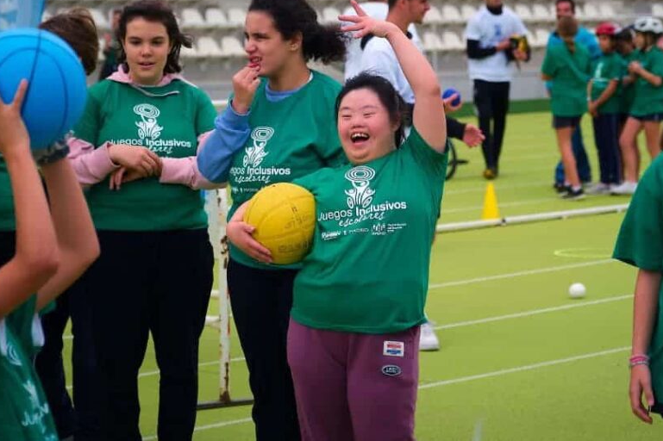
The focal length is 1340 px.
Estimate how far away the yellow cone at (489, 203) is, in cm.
1265.6
